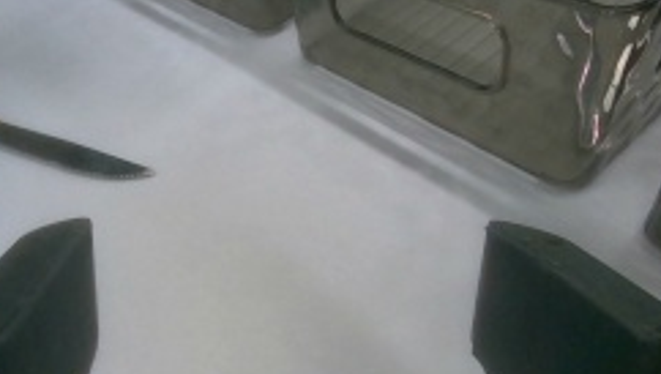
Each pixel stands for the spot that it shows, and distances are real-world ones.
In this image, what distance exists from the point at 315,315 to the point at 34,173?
0.529 ft

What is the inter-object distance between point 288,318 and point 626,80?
0.434 feet

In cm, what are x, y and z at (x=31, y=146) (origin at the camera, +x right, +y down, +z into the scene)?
(-15.2, -2.1, 28.3)

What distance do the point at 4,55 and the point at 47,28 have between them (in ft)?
0.11

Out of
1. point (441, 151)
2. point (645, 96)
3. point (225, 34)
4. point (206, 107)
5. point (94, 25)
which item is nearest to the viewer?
point (645, 96)

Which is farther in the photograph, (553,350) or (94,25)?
(94,25)

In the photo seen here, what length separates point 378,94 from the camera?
279 mm

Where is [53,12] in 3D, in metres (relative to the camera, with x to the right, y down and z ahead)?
(-0.184, -0.117, 0.376)

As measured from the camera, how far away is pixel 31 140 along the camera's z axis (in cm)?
28.6

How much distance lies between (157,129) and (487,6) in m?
0.16

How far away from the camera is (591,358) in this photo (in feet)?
0.26

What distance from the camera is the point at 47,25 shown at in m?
0.36

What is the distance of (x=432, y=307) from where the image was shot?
0.21 meters

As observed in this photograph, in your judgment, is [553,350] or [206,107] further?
[206,107]

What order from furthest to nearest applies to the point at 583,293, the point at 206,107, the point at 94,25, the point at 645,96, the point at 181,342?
the point at 94,25
the point at 206,107
the point at 645,96
the point at 181,342
the point at 583,293

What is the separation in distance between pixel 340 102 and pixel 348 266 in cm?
9.2

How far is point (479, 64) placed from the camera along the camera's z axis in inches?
11.24

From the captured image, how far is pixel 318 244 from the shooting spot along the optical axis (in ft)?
0.75

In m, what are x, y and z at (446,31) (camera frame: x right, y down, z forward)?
(0.055, -0.076, 0.306)

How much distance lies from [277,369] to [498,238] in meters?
0.12

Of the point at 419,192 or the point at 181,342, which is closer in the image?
the point at 181,342

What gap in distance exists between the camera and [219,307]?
0.702 ft

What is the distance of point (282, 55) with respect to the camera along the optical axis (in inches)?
12.32
